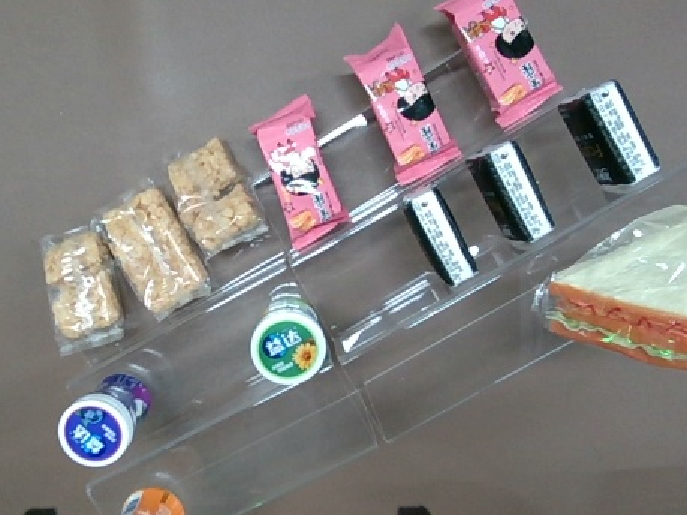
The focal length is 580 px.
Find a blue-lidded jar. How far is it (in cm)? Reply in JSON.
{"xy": [95, 427], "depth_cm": 44.2}
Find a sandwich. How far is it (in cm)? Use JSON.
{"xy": [650, 298], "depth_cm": 34.8}
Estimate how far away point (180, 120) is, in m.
0.568
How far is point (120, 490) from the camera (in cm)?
63.3
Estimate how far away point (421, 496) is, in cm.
61.3
